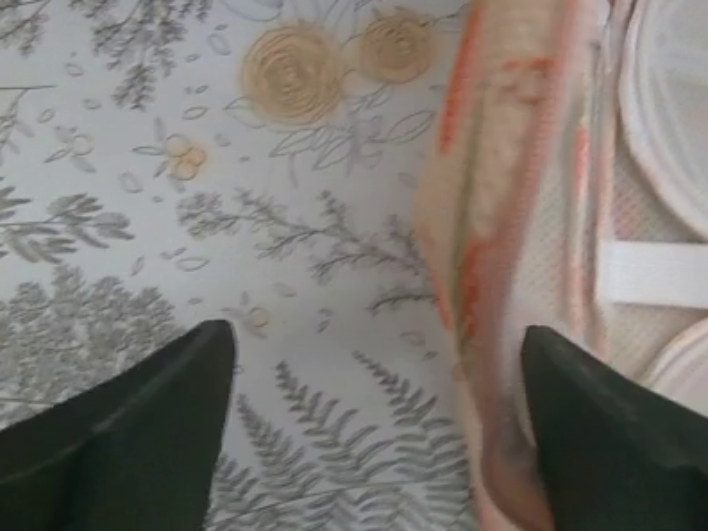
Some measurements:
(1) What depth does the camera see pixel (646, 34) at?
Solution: 26.3 cm
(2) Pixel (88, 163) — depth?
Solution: 27.0 cm
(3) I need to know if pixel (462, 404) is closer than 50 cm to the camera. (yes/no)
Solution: Yes
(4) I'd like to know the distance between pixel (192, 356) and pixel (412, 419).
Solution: 15.5 cm
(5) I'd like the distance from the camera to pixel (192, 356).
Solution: 12.2 cm
